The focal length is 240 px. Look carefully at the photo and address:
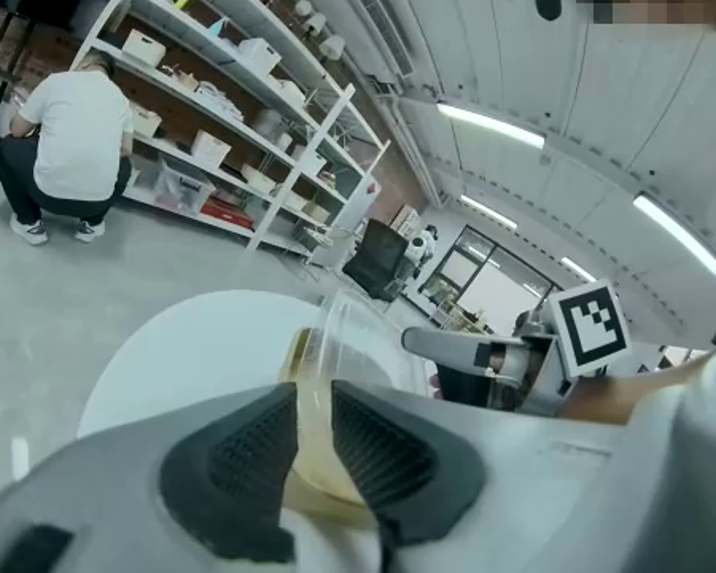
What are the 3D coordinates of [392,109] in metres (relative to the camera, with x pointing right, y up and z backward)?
(0.614, 2.628, -3.109)

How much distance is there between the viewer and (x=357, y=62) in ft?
7.93

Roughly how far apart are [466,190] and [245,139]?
474.3cm

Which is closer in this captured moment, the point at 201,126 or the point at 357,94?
the point at 201,126

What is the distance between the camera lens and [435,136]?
3917mm

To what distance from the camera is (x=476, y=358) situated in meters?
0.22

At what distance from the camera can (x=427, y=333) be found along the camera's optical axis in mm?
245

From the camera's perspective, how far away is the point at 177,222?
176.6 cm

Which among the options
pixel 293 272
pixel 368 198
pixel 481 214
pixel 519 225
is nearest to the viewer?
pixel 293 272

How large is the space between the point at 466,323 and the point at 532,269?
160.84 inches

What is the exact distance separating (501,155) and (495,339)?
13.933 ft

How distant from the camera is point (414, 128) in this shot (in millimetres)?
4035

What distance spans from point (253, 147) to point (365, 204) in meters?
1.85

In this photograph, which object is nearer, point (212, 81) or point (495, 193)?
point (212, 81)

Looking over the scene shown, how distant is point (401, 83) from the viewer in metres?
2.89

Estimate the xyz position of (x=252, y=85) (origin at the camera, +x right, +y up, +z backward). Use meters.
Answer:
(-0.924, 1.921, -1.677)

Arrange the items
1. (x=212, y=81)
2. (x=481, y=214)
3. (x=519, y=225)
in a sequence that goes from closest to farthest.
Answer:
1. (x=212, y=81)
2. (x=519, y=225)
3. (x=481, y=214)

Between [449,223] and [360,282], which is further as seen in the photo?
[449,223]

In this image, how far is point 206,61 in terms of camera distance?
1.39m

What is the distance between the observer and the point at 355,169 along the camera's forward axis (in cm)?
301.2

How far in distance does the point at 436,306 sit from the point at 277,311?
6612 millimetres

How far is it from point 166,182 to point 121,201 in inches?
19.10

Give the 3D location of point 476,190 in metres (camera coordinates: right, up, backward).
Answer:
(2.461, 1.889, -4.573)
